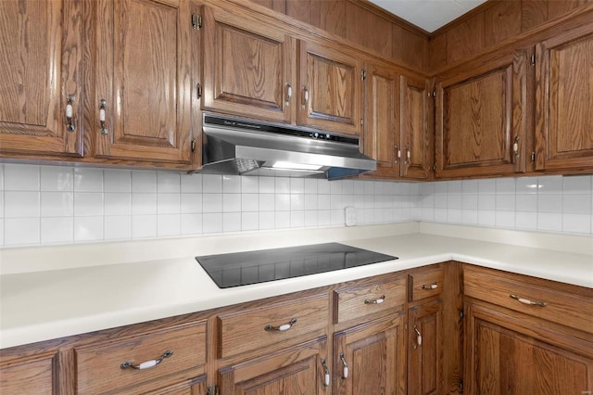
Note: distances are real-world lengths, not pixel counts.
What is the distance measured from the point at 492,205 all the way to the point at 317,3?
1686 millimetres

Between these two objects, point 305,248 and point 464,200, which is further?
point 464,200

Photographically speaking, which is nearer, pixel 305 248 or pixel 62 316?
pixel 62 316

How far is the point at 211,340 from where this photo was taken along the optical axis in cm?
92

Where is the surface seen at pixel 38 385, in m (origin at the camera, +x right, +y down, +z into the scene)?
(-0.63, 0.46, 0.71)

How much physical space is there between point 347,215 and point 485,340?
100 cm

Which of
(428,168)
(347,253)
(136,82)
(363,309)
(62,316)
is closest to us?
(62,316)

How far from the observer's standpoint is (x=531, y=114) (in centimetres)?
151

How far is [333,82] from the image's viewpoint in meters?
1.54

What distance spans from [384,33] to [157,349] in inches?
79.8

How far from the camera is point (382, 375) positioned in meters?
1.33

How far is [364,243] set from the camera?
1885 millimetres

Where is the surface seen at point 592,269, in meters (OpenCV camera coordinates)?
(1.27, 0.31, 1.23)

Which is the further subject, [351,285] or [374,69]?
[374,69]

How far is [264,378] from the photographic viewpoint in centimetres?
102

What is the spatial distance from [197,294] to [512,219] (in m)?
1.94

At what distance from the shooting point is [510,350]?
134 centimetres

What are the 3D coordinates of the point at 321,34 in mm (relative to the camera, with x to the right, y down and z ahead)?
(131, -838, 1486)

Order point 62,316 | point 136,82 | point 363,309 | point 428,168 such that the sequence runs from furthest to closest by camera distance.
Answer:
1. point 428,168
2. point 363,309
3. point 136,82
4. point 62,316

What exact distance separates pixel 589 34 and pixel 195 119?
1.81 metres

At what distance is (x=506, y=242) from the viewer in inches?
72.2

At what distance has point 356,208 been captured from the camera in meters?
2.05

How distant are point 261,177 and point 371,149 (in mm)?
659
